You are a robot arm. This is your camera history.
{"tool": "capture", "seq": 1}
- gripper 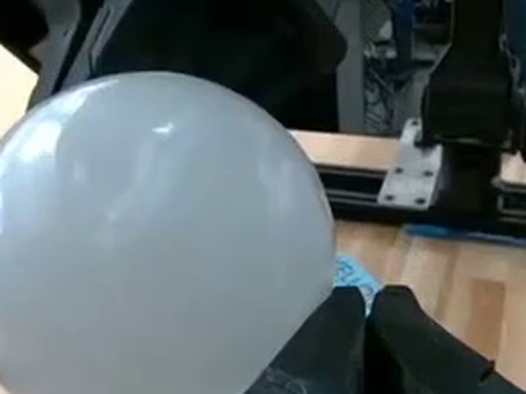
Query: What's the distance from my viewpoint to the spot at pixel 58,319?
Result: roughly 11.0 centimeters
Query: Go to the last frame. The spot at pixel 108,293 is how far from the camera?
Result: roughly 11.0 centimeters
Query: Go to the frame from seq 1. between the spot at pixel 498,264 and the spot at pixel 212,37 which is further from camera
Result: the spot at pixel 498,264
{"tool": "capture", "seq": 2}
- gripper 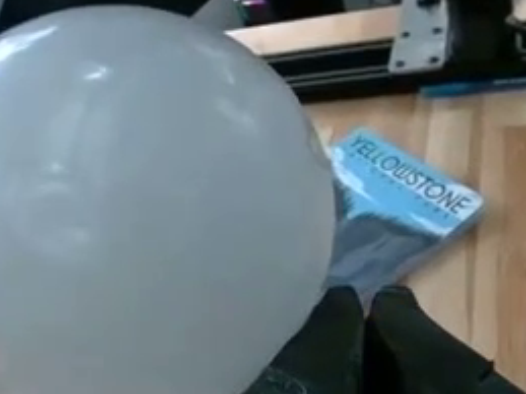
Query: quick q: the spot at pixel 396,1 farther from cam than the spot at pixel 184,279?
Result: yep
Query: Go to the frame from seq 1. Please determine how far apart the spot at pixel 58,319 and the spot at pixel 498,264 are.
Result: roughly 51.2 centimeters
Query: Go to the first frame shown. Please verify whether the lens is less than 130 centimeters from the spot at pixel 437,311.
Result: yep
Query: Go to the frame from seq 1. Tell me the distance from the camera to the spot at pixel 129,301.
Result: roughly 11.0 centimeters
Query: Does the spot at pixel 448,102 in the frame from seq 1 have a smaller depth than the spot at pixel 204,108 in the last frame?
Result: nope
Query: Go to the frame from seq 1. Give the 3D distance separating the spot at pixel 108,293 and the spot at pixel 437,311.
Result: roughly 44.6 centimeters
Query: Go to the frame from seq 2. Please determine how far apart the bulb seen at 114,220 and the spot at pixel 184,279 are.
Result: roughly 1.1 centimeters
